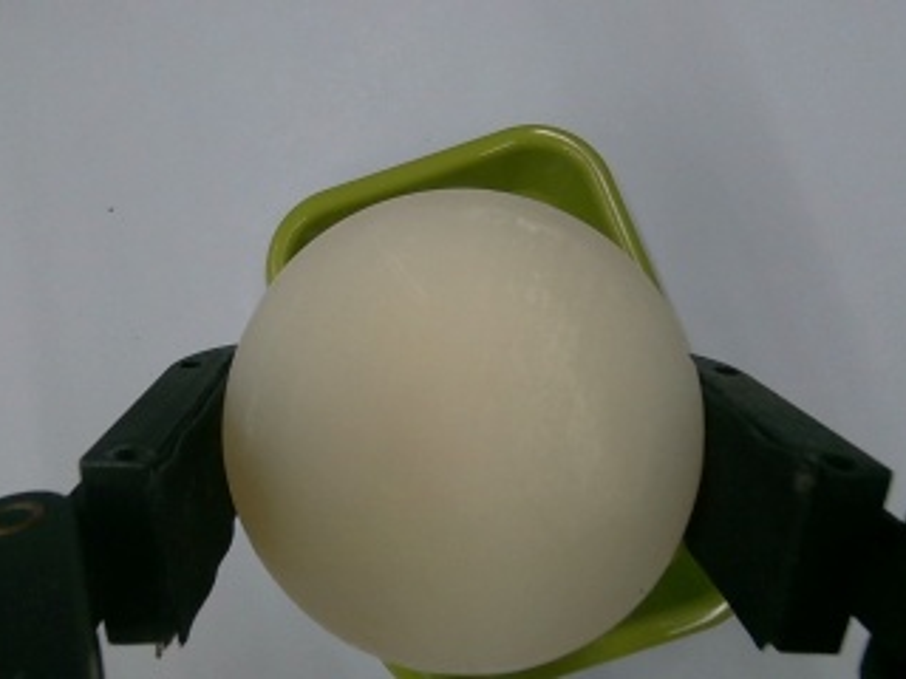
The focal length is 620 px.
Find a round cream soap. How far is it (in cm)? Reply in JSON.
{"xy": [465, 428], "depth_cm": 6.7}
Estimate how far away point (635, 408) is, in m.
0.069
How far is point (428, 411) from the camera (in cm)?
6.7
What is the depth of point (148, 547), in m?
0.065
